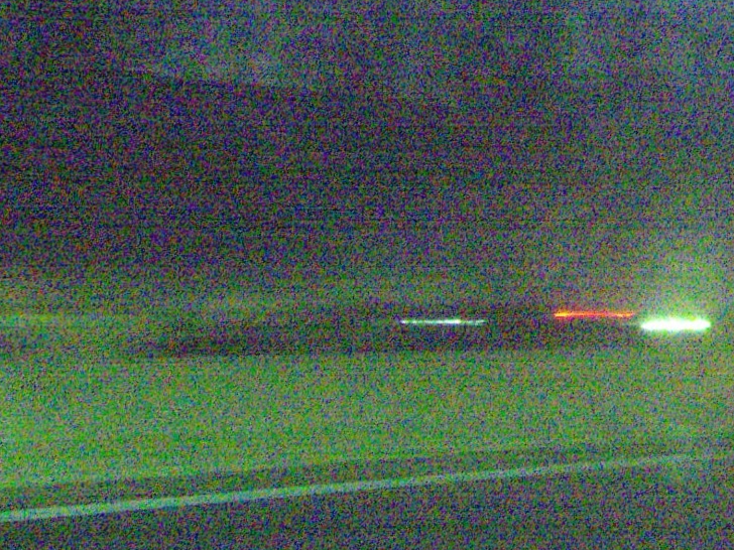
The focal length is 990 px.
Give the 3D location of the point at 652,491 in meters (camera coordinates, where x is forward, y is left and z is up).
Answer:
(6.96, -2.07, -1.51)

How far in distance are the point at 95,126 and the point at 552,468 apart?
33.5 meters

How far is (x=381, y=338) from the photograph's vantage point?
30.6 feet

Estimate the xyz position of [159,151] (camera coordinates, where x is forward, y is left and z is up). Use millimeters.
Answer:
(38502, 7468, 4362)

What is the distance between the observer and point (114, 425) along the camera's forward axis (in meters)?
8.27

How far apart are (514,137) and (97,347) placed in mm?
37264

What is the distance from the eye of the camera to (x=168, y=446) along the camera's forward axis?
8.30m

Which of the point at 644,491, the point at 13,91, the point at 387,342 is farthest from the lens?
the point at 13,91

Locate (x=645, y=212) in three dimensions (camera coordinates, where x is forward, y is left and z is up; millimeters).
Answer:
(42475, -12276, 2686)

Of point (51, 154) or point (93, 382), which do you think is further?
point (51, 154)

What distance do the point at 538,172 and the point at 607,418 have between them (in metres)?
32.5

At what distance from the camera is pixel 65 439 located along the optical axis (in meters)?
8.13

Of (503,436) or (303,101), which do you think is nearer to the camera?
(503,436)

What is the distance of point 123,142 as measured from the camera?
128 feet

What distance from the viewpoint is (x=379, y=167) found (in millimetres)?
49570

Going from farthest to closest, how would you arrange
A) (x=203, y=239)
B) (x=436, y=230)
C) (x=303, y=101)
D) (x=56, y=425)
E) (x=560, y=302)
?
(x=303, y=101), (x=436, y=230), (x=203, y=239), (x=560, y=302), (x=56, y=425)

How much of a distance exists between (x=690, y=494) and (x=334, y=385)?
334 centimetres

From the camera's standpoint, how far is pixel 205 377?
28.1 ft

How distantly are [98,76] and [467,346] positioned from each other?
1649 inches

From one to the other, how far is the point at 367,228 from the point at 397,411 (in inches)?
1375

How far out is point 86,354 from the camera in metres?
8.28

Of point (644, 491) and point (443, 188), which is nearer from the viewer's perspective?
point (644, 491)

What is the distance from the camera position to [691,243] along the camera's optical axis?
153 ft
